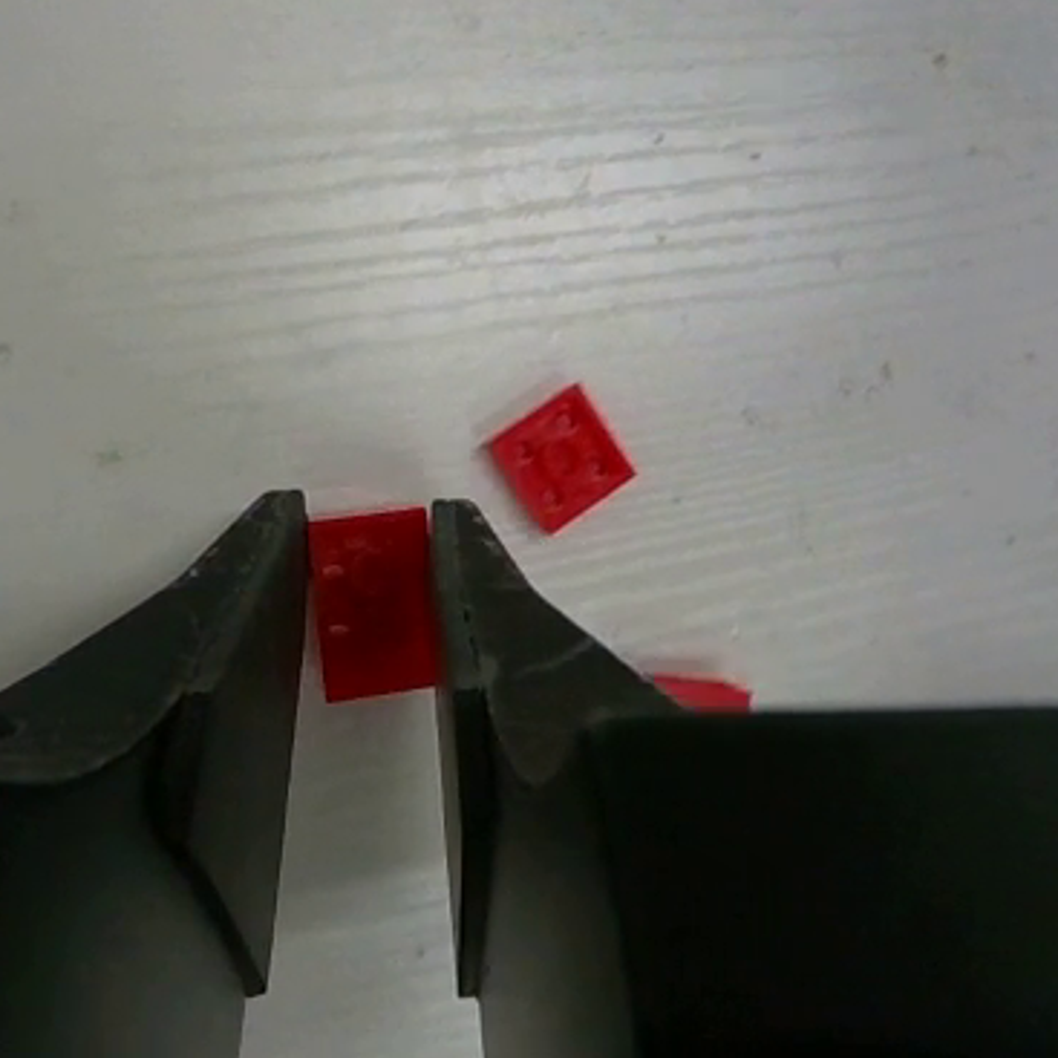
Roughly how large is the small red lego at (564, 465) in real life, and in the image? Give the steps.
Actual span ≈ 1.6 cm
Edges: (528, 413), (592, 506)
Apparent span = sqrt((592 - 528)^2 + (506 - 413)^2) = 113 px
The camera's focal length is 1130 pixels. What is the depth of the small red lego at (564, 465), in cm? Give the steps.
Distance = focal length * actual span / apparent span = 1130 * 1.6 / 113 = 16.0 cm
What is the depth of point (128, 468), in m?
0.154
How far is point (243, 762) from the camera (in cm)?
8.9
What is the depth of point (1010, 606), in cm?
17.4
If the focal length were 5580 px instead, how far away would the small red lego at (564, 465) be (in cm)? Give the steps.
Distance = focal length * actual span / apparent span = 5580 * 1.6 / 113 = 79.0 cm
